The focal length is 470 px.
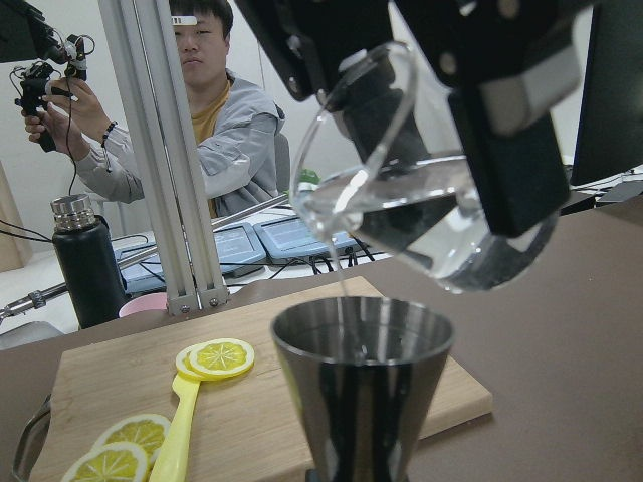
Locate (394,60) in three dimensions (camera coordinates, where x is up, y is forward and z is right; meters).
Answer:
(0.050, 0.128, 0.020)

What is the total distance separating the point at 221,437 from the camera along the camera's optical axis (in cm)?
33.8

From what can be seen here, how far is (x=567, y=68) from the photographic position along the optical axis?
0.09m

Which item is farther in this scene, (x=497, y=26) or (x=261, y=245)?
(x=261, y=245)

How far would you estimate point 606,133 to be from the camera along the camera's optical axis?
2.501 feet

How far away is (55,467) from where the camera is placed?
0.33 metres

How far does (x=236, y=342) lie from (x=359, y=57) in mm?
337

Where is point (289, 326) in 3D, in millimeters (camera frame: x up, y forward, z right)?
(-24, 132, -9)

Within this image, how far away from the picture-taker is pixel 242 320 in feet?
1.60

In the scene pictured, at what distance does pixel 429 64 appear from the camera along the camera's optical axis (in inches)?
4.06

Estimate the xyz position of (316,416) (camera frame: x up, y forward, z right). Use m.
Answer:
(-0.039, 0.107, -0.001)

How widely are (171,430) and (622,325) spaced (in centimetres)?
41.3

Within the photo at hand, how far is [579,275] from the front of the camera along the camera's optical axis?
544 millimetres

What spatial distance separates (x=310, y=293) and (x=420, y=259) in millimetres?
399

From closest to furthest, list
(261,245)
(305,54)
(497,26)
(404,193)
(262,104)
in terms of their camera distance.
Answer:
1. (497,26)
2. (404,193)
3. (305,54)
4. (261,245)
5. (262,104)

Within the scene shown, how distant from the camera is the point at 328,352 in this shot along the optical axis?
0.443 feet

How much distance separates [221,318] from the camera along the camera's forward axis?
49.8 cm

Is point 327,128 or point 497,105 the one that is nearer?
point 497,105

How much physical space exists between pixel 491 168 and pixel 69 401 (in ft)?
1.35

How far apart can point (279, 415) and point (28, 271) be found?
91.0cm

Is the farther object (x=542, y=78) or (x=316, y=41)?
(x=316, y=41)

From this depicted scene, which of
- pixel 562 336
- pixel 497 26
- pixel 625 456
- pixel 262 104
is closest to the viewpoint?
pixel 497 26

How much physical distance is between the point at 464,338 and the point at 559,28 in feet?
1.31
